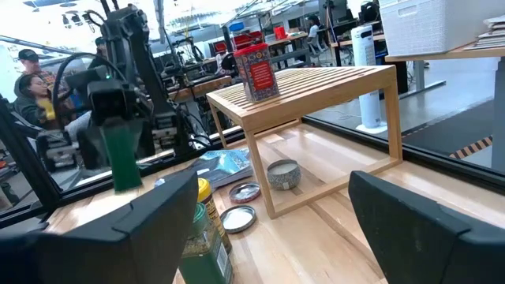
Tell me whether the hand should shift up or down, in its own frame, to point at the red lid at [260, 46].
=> Up.
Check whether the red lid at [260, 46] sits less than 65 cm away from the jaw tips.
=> Yes.
